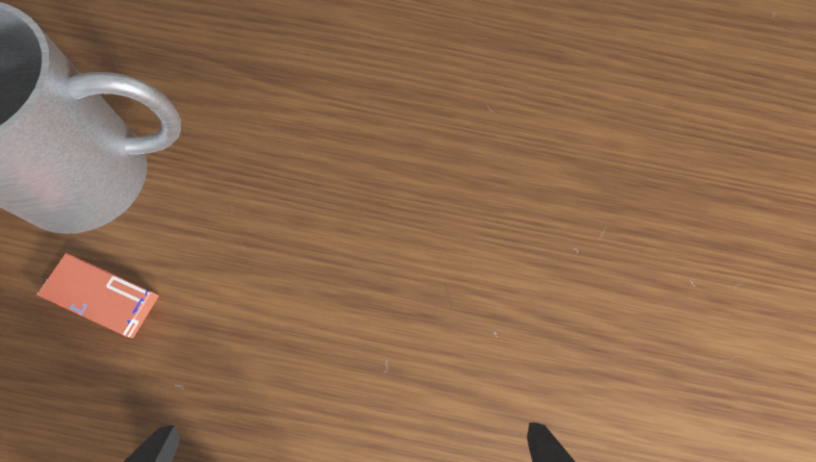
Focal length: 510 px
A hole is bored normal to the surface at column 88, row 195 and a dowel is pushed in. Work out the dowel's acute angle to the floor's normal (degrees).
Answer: around 90 deg
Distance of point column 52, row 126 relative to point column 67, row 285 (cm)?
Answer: around 9.4 centimetres
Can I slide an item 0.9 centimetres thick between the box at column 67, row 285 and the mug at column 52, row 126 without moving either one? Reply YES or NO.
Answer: YES
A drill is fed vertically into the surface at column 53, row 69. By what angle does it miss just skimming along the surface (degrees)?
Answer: around 1 deg
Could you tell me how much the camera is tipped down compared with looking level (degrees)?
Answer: around 71 deg
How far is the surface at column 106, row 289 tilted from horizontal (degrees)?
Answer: around 0 deg
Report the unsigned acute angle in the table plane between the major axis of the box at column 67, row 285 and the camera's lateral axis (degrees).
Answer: around 23 deg
